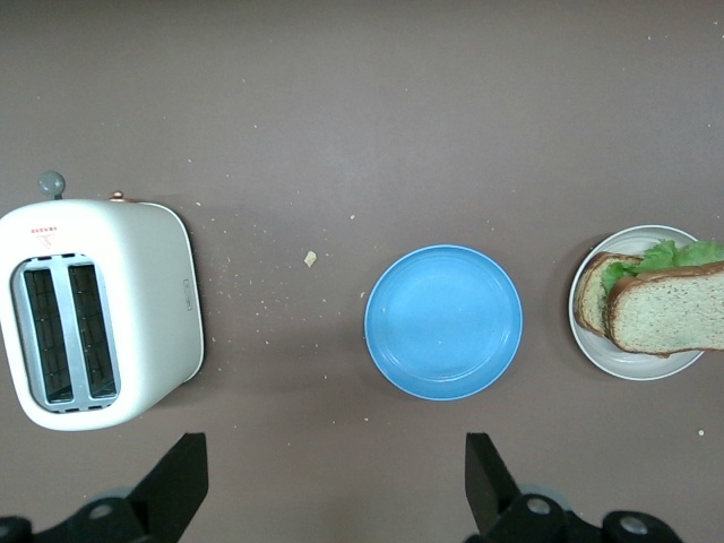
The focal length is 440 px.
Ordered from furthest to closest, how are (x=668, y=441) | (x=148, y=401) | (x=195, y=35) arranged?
(x=668, y=441) → (x=195, y=35) → (x=148, y=401)

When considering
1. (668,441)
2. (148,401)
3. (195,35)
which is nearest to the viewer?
(148,401)

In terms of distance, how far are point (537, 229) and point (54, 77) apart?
0.632 m

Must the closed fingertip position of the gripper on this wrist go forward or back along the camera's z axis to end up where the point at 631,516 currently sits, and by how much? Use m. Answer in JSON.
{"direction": "back", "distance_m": 0.067}

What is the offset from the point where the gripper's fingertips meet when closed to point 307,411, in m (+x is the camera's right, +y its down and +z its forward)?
(-0.067, 0.117, 0.417)

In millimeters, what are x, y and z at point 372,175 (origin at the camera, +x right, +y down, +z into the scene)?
(9, -126, 550)

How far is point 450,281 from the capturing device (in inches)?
21.96

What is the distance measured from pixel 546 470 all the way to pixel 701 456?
0.685 ft

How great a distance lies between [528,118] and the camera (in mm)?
544

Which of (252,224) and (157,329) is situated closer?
(157,329)

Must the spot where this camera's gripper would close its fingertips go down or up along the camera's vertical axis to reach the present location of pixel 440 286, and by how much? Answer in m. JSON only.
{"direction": "up", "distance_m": 0.049}

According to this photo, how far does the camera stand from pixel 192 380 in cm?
57.6

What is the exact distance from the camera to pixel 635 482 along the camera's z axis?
59.0cm

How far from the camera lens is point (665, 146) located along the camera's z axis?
1.796 feet

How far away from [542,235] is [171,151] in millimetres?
481

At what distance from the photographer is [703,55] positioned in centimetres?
53.7

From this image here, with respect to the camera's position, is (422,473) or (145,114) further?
(422,473)

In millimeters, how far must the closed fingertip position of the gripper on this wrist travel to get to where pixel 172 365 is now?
364

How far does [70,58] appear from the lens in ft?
1.754

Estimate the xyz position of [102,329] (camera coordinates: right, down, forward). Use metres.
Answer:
(-0.257, 0.052, 0.425)

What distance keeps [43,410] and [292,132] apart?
1.298 ft

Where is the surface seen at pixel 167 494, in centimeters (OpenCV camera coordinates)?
(-5.4, 6.0, 12.0)

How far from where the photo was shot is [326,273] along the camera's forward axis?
1.846ft

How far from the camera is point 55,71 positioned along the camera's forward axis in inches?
21.11

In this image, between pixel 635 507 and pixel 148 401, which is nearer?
pixel 148 401

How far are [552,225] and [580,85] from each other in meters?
0.176

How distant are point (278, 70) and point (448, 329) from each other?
1.271 ft
